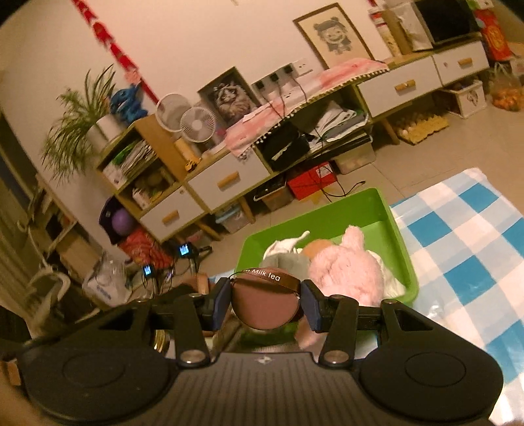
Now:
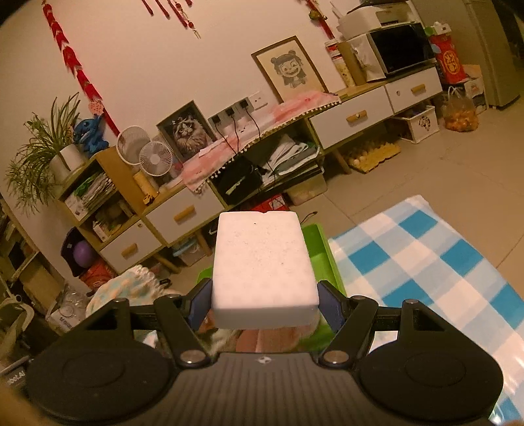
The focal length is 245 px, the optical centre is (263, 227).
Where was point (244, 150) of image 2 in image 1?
[290, 115]
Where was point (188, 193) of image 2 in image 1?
[232, 159]
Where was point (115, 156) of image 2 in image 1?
[154, 124]
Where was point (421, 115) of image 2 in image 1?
[469, 89]
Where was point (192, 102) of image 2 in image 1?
[233, 68]
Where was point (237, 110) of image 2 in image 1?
[281, 76]
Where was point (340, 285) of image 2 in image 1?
[405, 255]
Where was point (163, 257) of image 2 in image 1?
[205, 224]
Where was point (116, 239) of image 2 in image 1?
[156, 206]
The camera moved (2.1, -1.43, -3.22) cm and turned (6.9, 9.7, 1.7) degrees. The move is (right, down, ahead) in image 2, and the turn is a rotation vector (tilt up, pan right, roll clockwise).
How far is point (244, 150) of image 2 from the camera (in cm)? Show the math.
In image 1: (290, 115)
Lens distortion: too large to triangulate
Depth by eye ≈ 105.4 cm
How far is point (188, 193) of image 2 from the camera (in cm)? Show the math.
In image 1: (232, 159)
Lens distortion: small
With the camera's turn undone = (232, 159) rotated by (-6.9, -9.7, -1.7) degrees = (188, 190)
Shift in y = 190 − 193 = -3 px, too small to triangulate
Depth by eye ≈ 110.2 cm
